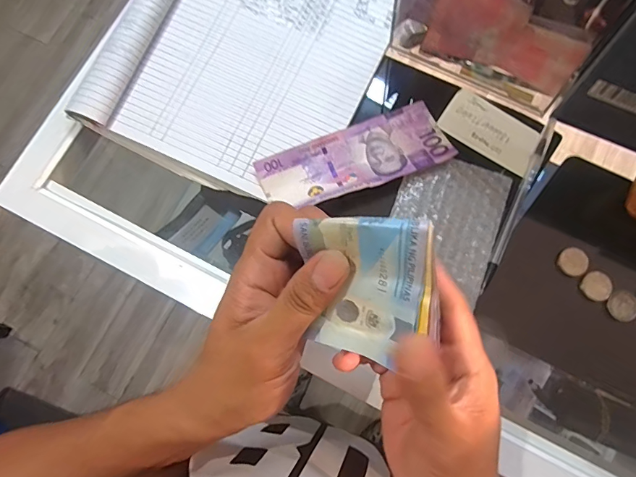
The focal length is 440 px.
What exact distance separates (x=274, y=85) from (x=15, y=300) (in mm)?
1445

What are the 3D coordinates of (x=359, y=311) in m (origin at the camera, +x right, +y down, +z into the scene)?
(0.023, 0.040, 0.233)

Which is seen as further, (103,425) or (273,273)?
(103,425)

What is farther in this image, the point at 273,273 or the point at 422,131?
the point at 422,131

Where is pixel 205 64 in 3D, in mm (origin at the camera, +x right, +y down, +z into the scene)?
(-97, -152, 399)

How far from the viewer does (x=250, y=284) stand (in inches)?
9.35

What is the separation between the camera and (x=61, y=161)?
0.40 metres

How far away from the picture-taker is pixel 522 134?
1.210ft

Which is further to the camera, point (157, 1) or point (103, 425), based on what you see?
point (157, 1)

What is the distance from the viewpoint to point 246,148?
0.38m

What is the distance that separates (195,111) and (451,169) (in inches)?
8.80

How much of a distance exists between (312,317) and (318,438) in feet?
0.66

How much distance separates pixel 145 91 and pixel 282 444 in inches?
12.62

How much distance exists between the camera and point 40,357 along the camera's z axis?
1406 mm

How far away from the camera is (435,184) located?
36.2 centimetres

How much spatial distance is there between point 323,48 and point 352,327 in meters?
0.27

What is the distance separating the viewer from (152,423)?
0.27 m

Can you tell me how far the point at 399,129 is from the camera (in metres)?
0.38

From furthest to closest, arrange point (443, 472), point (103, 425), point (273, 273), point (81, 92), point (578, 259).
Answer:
point (81, 92)
point (578, 259)
point (103, 425)
point (273, 273)
point (443, 472)

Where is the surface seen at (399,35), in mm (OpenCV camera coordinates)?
(73, -179, 392)

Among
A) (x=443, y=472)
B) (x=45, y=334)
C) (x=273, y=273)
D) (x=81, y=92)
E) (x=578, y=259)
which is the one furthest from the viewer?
(x=45, y=334)

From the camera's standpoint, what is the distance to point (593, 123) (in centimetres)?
36.6

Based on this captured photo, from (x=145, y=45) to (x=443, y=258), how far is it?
1.026 feet
